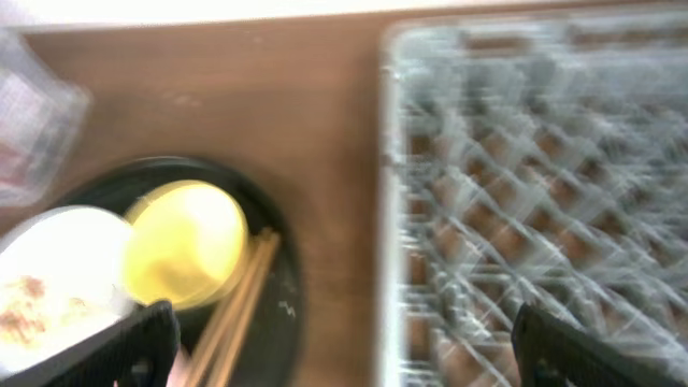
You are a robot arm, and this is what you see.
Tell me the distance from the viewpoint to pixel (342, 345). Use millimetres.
~310mm
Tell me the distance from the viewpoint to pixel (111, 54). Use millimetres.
~554mm
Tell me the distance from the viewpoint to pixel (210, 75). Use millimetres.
~499mm
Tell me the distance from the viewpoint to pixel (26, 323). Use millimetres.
~346mm
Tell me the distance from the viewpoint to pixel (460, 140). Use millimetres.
~374mm
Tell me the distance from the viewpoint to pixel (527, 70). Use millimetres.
~361mm
